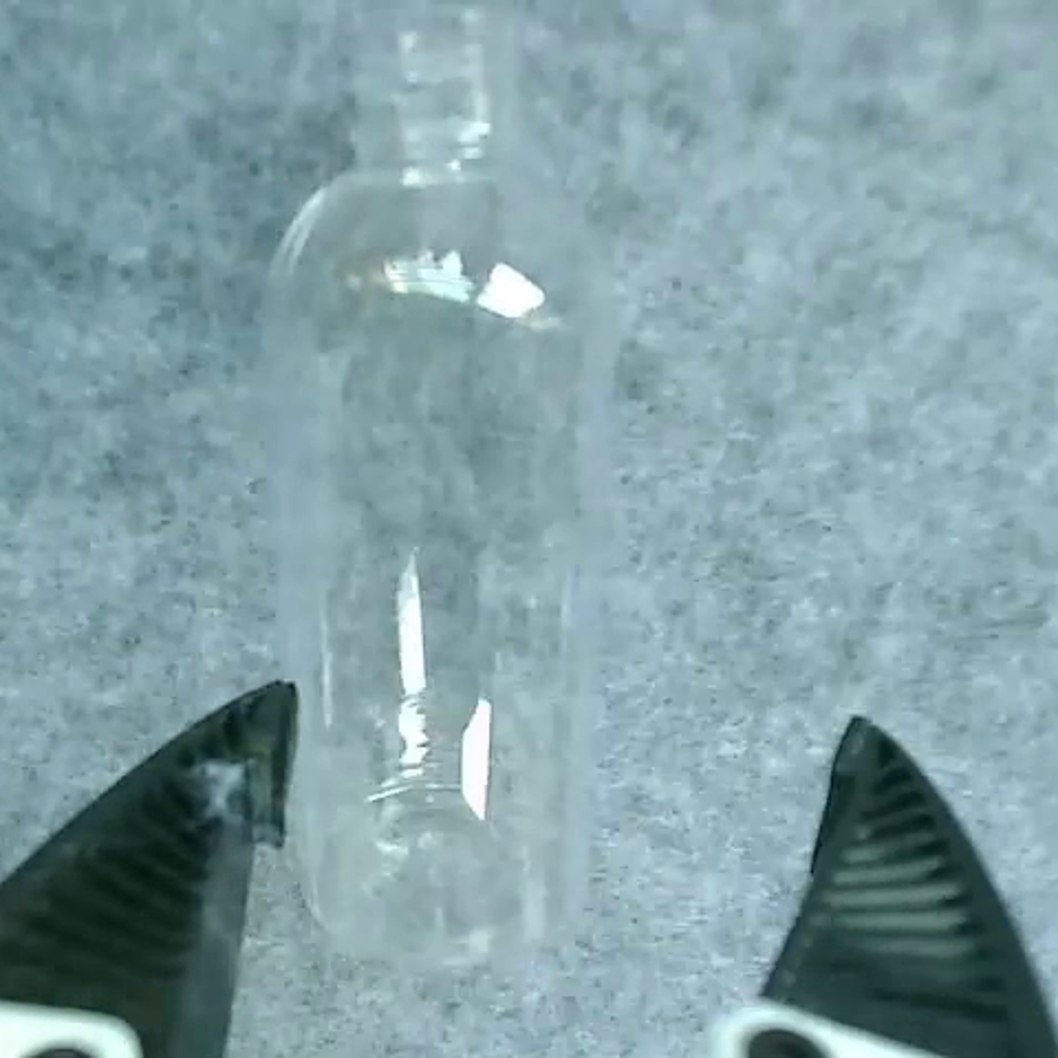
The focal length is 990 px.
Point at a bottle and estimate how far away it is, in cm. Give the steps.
Location: (424, 347)
Edges: (271, 489), (579, 477)
Size in the image = √((579 - 271)² + (489 - 477)²) = 308 px
Actual size ≈ 4.6 cm
Distance = focal length × actual size / size in the image = 990 × 4.6 / 308 = 14.8 cm
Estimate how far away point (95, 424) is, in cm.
13.9
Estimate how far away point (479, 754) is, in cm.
16.1
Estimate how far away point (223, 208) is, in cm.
13.2
